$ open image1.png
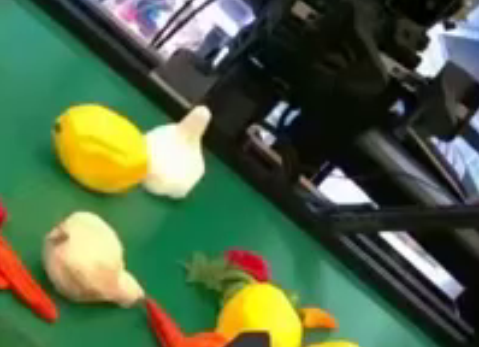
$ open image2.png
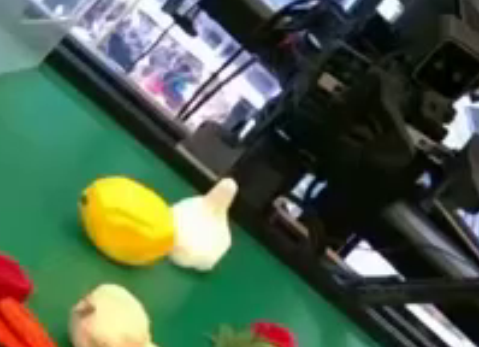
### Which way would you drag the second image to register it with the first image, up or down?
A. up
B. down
A. up

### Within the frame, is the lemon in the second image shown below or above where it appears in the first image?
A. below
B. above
A. below

